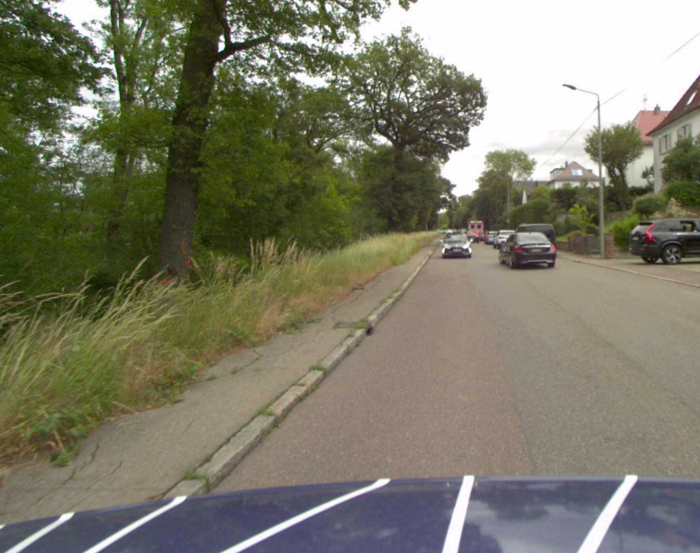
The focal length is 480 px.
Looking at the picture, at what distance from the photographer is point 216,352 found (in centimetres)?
650

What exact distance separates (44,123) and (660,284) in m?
24.1

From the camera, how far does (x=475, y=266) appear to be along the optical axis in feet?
69.7

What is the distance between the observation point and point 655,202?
77.2 ft

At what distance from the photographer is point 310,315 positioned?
8.86 metres

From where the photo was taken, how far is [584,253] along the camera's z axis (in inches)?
963

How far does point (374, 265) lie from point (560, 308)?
865 cm

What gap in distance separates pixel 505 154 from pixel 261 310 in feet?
244

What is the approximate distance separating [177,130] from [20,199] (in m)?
3.63

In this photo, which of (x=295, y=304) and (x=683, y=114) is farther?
(x=683, y=114)

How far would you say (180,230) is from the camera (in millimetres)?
13131

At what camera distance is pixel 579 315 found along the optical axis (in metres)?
8.52

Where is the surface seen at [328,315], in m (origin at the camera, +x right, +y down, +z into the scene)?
(-0.31, 0.76, 10.12)

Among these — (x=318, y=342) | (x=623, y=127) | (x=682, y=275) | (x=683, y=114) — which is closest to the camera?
(x=318, y=342)

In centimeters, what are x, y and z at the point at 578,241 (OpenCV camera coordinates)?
(1317, -188, 2550)

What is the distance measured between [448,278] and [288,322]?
977 centimetres

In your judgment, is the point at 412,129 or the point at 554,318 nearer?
the point at 554,318

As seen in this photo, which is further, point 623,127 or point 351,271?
point 623,127

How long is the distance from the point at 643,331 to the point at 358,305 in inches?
243

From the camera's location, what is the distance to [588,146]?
36762 mm

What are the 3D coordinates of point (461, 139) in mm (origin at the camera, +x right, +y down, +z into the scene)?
(10697, -13139, 44233)

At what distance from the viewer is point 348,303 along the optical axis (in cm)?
1165

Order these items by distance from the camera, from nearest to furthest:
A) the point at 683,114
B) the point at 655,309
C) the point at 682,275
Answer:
the point at 655,309 → the point at 682,275 → the point at 683,114
